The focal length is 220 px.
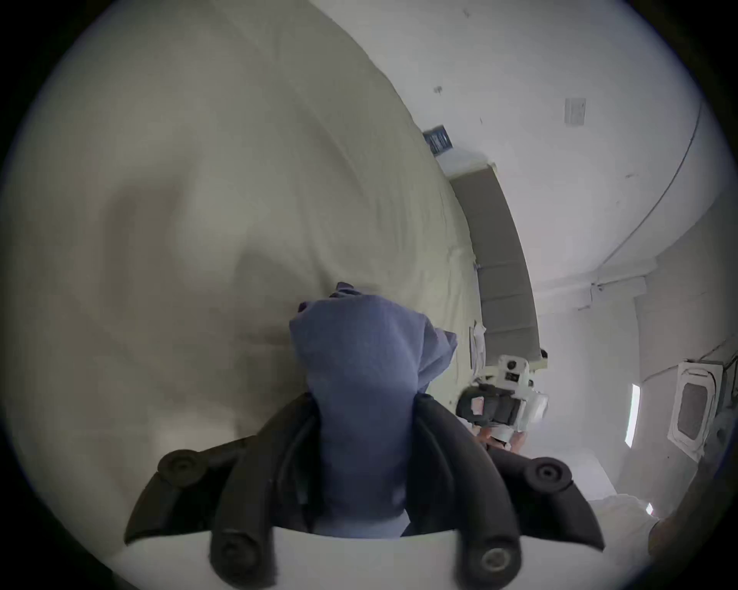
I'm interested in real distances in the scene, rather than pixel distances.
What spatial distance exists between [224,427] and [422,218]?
1.475 feet

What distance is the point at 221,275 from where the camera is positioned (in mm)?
92

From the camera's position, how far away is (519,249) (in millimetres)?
915

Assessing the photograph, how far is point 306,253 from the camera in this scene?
0.144 meters

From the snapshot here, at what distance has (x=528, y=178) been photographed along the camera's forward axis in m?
1.160

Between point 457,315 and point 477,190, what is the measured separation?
919 mm

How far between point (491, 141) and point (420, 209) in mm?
1074

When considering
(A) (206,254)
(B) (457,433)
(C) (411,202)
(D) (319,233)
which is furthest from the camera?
(C) (411,202)

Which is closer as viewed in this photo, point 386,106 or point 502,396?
point 502,396

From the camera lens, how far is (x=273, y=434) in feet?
0.200

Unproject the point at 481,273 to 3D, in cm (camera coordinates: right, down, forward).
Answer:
(55.8, -11.1, 99.6)

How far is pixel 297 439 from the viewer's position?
0.064 metres

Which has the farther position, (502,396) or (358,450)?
(502,396)

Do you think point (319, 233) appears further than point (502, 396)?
No

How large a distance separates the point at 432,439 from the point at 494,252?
3.711 feet

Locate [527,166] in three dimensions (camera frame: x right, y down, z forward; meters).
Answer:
(1.084, -0.886, 1.062)

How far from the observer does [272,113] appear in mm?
118

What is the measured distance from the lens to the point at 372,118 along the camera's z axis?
29.4 cm

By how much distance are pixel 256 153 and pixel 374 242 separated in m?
0.148

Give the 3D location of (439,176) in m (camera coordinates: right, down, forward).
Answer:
(0.293, -0.505, 0.803)

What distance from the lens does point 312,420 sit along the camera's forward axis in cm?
7.7

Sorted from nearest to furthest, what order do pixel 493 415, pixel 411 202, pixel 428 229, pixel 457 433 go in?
pixel 457 433 < pixel 493 415 < pixel 411 202 < pixel 428 229
